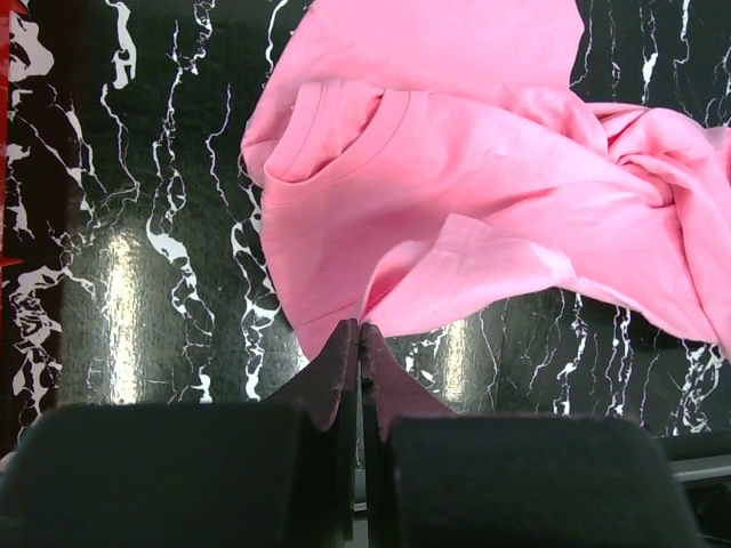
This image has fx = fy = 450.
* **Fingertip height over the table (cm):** 19
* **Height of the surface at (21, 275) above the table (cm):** 0
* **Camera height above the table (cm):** 33
